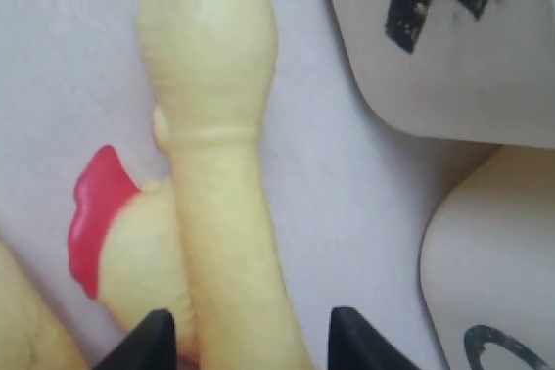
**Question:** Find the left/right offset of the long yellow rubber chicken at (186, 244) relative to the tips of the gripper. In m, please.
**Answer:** Something like 0.018 metres to the left.

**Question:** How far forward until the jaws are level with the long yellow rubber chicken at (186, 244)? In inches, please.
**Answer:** Roughly 0.9 inches.

